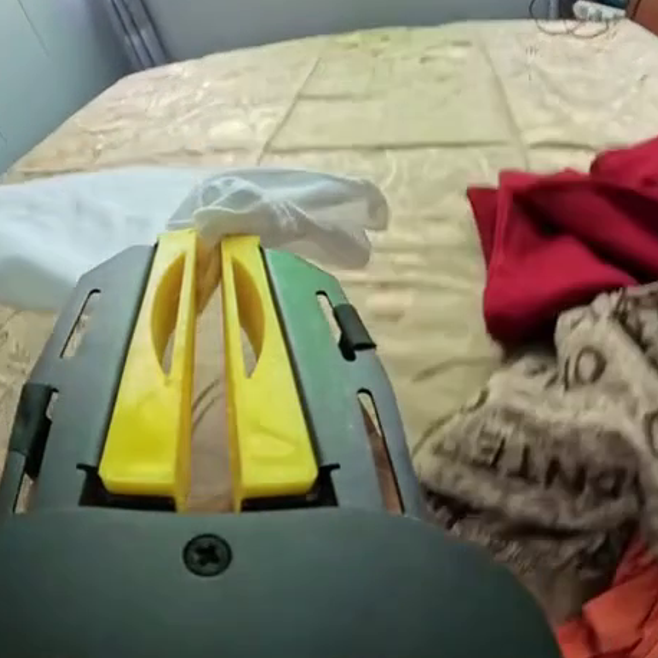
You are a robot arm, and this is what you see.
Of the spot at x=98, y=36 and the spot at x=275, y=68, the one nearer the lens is the spot at x=275, y=68.
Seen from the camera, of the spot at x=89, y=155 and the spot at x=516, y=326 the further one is the spot at x=89, y=155.
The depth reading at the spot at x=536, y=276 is 42 cm.
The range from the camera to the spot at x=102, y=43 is 173 cm.
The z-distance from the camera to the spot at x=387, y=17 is 151 cm.
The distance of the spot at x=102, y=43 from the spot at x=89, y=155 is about 150 cm.
